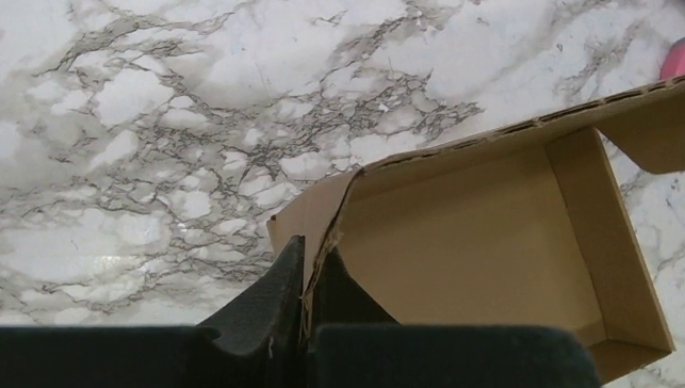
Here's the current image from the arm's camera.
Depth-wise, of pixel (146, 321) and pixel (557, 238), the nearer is pixel (146, 321).
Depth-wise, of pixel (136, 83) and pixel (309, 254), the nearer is pixel (309, 254).
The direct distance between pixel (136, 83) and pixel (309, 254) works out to 29.3 cm.
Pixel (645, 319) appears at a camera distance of 36.4 cm.
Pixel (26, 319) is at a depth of 32.2 cm.
